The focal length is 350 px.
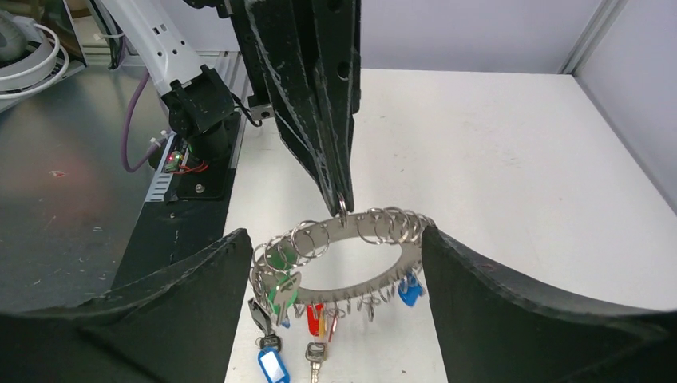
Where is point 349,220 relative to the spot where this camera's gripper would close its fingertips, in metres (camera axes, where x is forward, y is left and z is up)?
(0.071, -0.008, 0.001)

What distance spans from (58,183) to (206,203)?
0.781ft

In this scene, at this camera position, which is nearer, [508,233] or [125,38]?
[508,233]

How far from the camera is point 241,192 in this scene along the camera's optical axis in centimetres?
53.6

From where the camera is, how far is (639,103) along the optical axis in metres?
0.605

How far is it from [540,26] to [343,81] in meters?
0.740

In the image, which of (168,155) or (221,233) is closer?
(221,233)

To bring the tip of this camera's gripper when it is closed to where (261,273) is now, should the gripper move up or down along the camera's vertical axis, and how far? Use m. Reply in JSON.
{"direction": "down", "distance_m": 0.032}

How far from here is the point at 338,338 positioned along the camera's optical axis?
1.350 ft

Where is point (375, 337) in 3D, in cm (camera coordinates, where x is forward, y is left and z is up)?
(41.2, -4.4, -17.2)

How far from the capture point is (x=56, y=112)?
2.062 ft

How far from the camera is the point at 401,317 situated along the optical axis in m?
0.429

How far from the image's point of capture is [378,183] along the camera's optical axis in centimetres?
55.5

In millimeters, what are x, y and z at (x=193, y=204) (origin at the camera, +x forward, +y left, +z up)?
(519, 220, -15)

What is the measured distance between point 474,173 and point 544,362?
551mm

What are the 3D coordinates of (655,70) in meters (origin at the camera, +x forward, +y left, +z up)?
(0.579, -0.534, 0.210)

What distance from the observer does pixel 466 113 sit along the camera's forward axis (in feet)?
2.184

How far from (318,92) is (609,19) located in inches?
31.39

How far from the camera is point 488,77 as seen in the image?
0.740 m

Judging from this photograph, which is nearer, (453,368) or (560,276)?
(453,368)

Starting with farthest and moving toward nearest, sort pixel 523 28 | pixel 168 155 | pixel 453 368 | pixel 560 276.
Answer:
pixel 523 28 → pixel 168 155 → pixel 560 276 → pixel 453 368

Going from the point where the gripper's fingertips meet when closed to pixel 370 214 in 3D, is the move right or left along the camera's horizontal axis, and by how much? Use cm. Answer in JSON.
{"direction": "right", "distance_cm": 2.2}

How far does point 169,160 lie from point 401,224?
475mm

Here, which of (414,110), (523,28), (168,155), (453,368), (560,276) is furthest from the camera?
(523,28)

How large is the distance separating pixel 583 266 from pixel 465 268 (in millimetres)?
495

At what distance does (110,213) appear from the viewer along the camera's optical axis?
1.654 ft

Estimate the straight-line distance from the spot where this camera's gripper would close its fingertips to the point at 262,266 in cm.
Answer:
8.9
